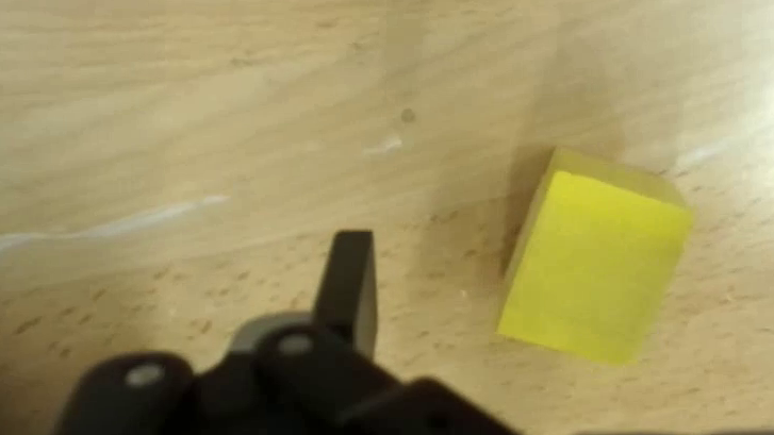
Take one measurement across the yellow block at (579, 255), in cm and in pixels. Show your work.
Actual span ~ 3.6 cm
Edge pixels: (520, 233), (665, 287)
Span in pixels = sqrt((665 - 520)**2 + (287 - 233)**2) = 155 px
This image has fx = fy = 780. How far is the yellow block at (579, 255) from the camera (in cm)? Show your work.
Distance = focal length * actual span / span in pixels = 780 * 3.6 / 155 = 18.1 cm
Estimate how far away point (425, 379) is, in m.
0.10
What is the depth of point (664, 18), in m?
0.20
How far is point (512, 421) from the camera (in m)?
0.23
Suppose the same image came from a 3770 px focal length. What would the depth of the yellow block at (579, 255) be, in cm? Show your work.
Distance = focal length * actual span / span in pixels = 3770 * 3.6 / 155 = 87.6 cm
